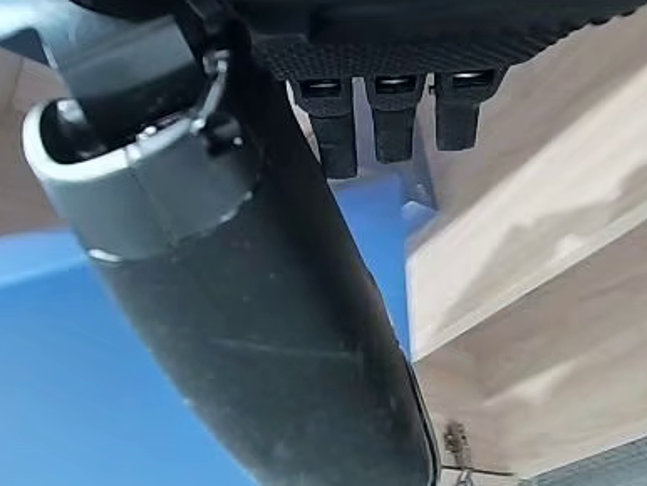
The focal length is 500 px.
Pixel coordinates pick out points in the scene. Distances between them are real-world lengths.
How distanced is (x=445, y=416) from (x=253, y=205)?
738 mm

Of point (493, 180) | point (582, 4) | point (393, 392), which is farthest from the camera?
point (493, 180)

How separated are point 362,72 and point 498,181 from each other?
36.4 centimetres

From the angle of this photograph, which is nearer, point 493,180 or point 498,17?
point 498,17

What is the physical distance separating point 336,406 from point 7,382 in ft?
0.516

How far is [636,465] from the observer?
2.166 feet

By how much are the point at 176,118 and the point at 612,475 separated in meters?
0.810

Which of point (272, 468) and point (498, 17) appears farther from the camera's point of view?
point (272, 468)

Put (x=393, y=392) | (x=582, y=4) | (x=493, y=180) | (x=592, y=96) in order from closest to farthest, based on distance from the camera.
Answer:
(x=582, y=4), (x=393, y=392), (x=592, y=96), (x=493, y=180)

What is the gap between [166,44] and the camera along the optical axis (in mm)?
52

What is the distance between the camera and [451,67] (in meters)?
0.071

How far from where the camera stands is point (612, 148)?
1.062ft

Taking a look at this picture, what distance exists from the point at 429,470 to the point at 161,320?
0.053 meters

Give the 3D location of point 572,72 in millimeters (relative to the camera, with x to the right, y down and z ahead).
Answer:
(183, -125, 361)

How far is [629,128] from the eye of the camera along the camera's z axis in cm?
31.6

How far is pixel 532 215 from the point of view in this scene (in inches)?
14.55

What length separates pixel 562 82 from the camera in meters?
0.369

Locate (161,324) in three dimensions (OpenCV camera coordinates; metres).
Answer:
(-0.020, 0.010, 0.064)

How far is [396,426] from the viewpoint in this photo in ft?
0.245

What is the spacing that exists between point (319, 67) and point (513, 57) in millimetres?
27

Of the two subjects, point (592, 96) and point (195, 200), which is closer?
point (195, 200)

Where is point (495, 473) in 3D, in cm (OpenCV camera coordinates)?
(24.1, 32.1, 72.8)

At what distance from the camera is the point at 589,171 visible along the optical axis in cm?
33.5
